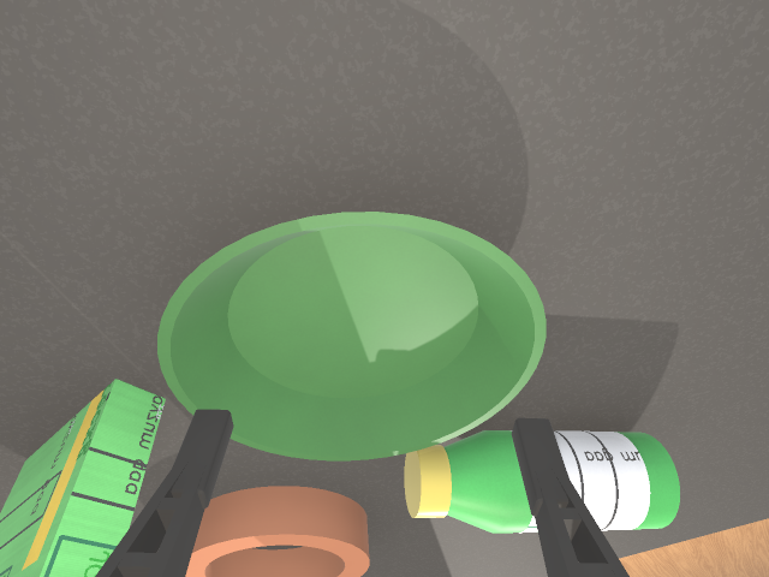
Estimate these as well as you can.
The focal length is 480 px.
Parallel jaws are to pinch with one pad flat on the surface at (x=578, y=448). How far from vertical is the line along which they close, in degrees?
80 deg

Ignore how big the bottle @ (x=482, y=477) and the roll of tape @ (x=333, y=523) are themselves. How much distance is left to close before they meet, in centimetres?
5.2 cm

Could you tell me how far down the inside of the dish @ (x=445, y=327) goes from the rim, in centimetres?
1.8 cm

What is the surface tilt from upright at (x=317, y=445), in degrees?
37 deg

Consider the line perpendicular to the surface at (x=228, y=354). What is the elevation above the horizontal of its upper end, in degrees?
37 deg

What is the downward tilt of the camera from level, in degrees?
47 deg

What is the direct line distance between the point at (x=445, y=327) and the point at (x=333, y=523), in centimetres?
14.0 cm

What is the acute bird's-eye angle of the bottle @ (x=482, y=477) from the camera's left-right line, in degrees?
10 deg

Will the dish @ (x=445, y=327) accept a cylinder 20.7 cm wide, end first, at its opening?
nope

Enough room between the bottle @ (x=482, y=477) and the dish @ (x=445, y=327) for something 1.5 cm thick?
nope

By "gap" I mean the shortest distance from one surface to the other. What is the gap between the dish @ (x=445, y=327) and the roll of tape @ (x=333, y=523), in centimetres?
6.8 cm

